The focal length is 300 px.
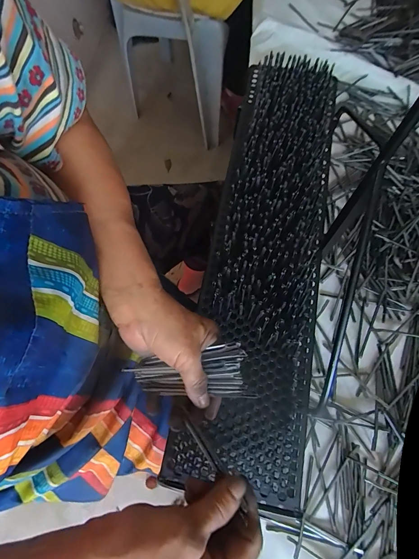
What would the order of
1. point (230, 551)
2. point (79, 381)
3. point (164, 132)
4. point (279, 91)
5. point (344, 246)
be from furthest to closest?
point (164, 132) → point (344, 246) → point (279, 91) → point (79, 381) → point (230, 551)

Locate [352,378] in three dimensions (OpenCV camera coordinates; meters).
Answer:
(0.198, 0.136, 0.420)

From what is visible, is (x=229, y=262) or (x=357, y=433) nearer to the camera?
(x=229, y=262)

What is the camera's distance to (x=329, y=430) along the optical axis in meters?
0.400

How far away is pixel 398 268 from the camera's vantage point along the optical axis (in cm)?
47.0

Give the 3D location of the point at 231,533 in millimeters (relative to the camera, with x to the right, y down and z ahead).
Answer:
(16, 187, 225)

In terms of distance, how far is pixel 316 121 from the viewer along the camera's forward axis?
1.407 ft

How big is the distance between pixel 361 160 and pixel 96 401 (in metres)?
0.564

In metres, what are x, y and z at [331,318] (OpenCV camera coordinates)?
(0.181, 0.057, 0.452)

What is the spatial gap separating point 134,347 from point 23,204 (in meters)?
0.155

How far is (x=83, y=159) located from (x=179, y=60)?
1339 millimetres

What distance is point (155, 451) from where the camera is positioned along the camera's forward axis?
40.2 cm

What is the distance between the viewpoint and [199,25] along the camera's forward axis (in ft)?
2.914

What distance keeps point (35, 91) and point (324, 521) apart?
0.524 meters

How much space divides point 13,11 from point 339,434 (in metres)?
0.516

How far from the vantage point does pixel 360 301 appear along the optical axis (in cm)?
46.0

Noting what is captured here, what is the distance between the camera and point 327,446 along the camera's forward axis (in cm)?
39.4

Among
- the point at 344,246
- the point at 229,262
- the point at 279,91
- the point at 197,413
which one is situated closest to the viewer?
the point at 197,413

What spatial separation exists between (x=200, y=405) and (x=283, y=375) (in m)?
0.110

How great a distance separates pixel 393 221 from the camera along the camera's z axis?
1.589 ft

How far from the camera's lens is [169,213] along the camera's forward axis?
0.512 meters

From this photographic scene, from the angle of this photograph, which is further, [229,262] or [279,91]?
[279,91]

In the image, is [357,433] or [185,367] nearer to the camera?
[185,367]
